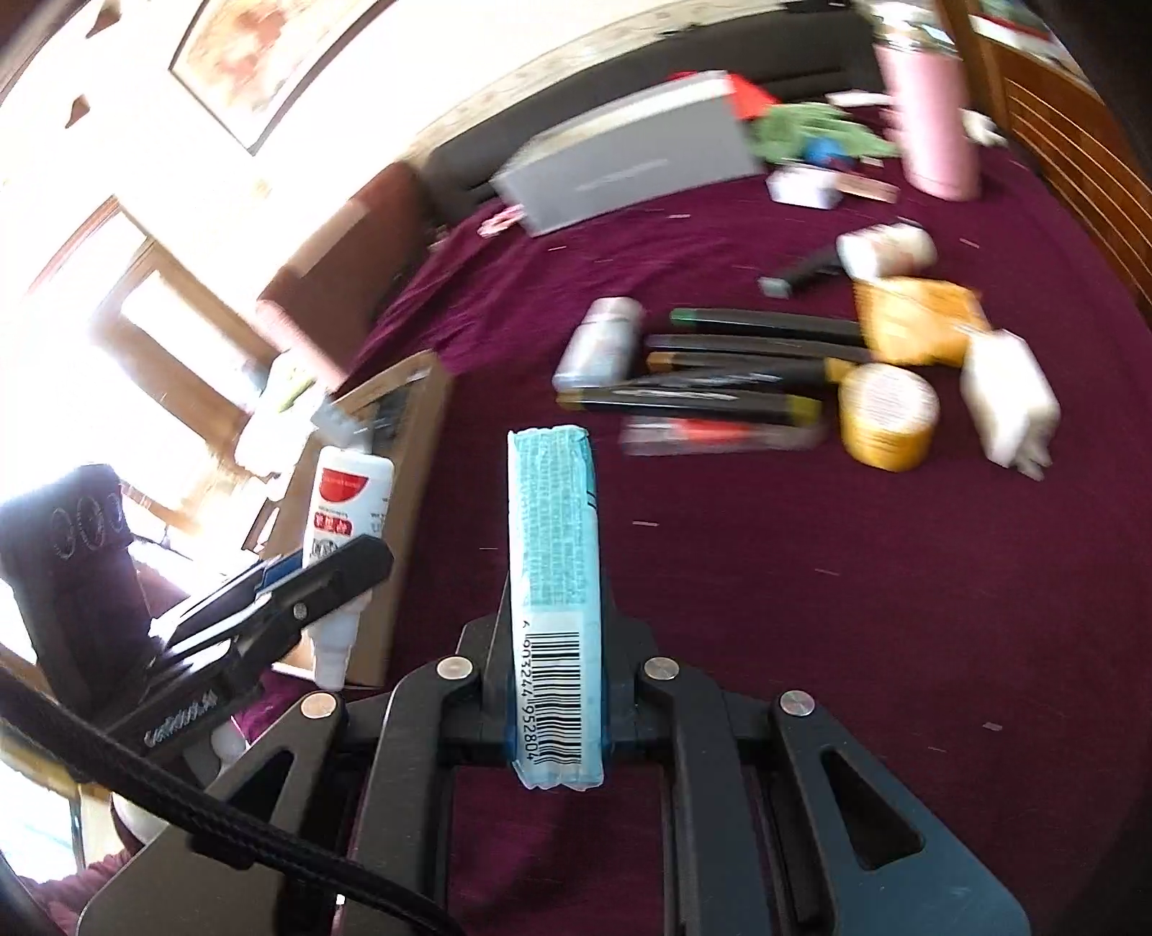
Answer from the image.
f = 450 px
Looking at the grey box at column 634, row 159 and the orange packet at column 915, row 321, what sits nearer the lens is the orange packet.
The distance between the lens and the maroon cloth at column 721, row 577 is 8 inches.
The silver-grey bottle at column 602, row 339 is approximately 2 inches in width.
In the comparison between the thin light-blue packet at column 555, row 562 and the yellow round tub at column 890, row 418, the closer to the camera is the thin light-blue packet.
